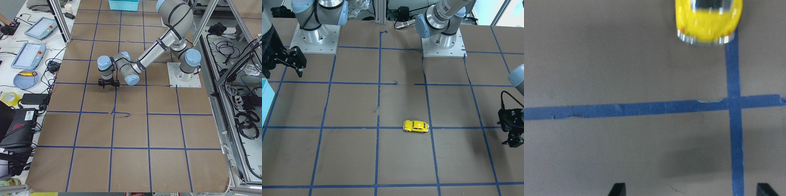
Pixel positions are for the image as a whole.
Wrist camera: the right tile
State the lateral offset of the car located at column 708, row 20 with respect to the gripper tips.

1.0 cm right

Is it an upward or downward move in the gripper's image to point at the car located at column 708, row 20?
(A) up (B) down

A

